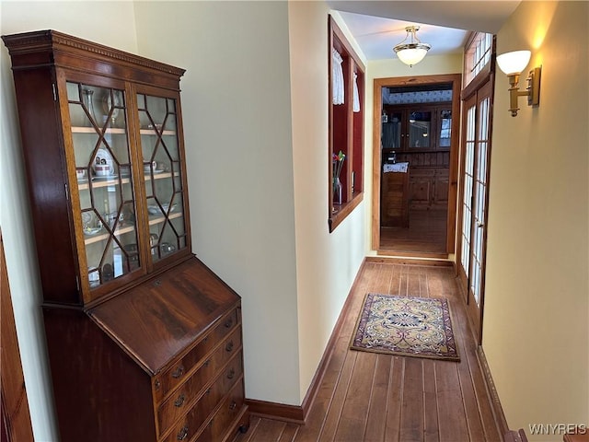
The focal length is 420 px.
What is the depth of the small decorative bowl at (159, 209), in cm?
205.9
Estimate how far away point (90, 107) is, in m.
1.65
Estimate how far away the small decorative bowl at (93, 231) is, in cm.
170.6
